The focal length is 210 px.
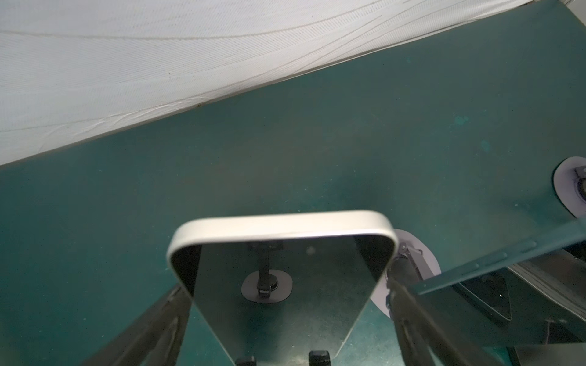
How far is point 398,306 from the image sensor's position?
0.09m

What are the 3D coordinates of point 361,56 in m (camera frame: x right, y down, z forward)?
(0.108, -0.165, 0.304)

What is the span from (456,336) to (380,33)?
350 mm

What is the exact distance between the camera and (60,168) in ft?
0.78

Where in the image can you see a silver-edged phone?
(285, 316)

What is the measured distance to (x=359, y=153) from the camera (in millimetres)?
260

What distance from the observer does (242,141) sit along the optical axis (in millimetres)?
258

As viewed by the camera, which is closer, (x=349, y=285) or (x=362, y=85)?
(x=349, y=285)

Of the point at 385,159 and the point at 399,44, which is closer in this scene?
the point at 385,159

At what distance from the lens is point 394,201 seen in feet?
0.80

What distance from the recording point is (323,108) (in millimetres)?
276

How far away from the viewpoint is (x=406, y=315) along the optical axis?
0.08 m

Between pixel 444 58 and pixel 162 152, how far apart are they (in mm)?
416

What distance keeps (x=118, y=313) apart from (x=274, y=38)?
12.50 inches

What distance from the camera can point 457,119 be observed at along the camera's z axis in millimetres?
280

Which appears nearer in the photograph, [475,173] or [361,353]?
[361,353]

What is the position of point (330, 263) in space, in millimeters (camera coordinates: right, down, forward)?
(14, 27, 67)

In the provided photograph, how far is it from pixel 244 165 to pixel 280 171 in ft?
0.14
